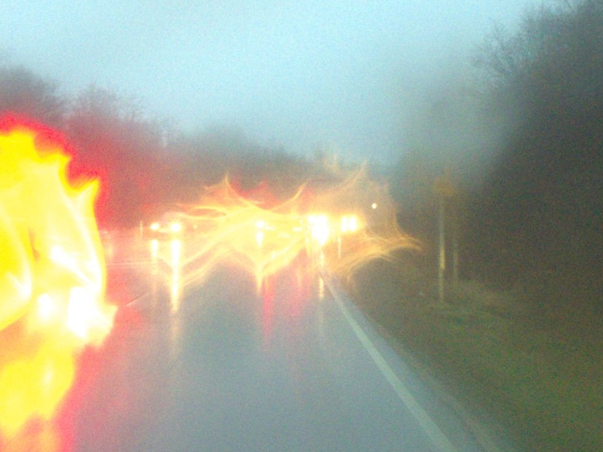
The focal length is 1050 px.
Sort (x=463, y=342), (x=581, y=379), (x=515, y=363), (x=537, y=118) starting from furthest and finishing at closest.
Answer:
1. (x=537, y=118)
2. (x=463, y=342)
3. (x=515, y=363)
4. (x=581, y=379)

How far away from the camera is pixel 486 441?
765cm

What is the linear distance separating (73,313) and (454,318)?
6.29 meters

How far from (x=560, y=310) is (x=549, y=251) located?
460cm

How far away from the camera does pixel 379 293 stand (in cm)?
2331

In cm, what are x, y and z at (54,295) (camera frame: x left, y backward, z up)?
(409, -1730, -109)

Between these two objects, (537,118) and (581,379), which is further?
(537,118)

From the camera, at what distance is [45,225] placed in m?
17.5

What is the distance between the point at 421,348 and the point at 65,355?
682 centimetres

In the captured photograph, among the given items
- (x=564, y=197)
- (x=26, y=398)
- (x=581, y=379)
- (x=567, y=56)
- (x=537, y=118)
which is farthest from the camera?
(x=537, y=118)

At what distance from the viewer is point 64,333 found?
17.5 m

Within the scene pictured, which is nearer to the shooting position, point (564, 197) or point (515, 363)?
point (515, 363)

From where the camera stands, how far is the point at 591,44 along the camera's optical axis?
24.3m

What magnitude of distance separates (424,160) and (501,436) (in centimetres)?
1134

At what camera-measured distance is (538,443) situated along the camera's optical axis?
24.8 ft

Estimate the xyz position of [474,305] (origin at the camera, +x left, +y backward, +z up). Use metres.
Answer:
(-3.48, -21.35, -1.53)

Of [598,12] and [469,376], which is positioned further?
[598,12]

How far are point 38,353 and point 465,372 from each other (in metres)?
8.71

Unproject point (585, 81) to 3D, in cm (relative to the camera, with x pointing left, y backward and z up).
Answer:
(-522, -1951, 253)

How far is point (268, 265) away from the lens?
137ft

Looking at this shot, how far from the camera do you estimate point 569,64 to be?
24132mm

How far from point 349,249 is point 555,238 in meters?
22.8

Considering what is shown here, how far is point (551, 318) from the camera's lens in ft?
66.3
